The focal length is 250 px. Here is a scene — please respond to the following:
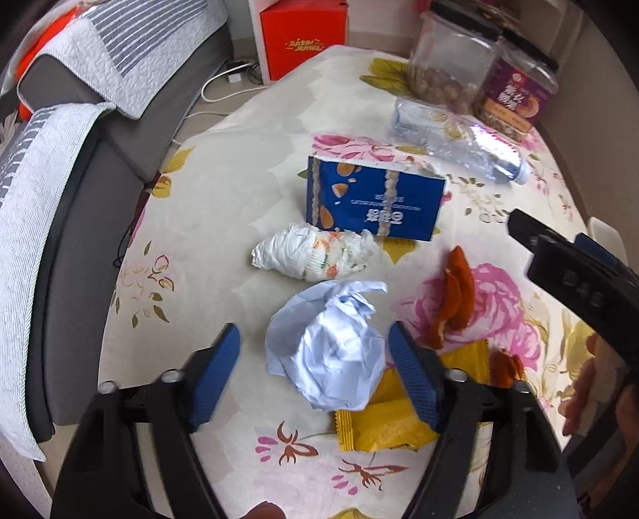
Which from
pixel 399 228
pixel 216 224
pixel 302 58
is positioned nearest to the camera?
pixel 399 228

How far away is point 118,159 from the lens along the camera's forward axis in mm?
373

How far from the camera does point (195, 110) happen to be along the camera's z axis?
0.64m

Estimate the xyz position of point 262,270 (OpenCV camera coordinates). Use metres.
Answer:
(-0.042, 0.005, 0.193)

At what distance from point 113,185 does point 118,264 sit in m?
0.17

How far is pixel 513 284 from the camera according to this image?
0.18 m

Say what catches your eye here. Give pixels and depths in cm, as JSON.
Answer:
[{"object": "blue paper wad", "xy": [328, 351], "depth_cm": 11.6}]

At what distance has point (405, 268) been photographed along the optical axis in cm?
19.2

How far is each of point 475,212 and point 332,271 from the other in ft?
0.55

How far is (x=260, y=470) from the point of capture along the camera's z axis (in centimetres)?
13.9

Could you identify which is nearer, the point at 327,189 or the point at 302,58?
the point at 327,189

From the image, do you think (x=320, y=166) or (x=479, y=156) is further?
(x=479, y=156)

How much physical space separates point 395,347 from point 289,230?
4.37 inches

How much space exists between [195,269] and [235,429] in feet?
0.45

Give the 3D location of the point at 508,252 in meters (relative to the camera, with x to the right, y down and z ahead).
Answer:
(0.198, -0.012, 0.195)

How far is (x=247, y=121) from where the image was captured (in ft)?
0.92

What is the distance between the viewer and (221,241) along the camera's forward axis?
20.2 centimetres

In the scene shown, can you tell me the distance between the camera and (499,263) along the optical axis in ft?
0.63
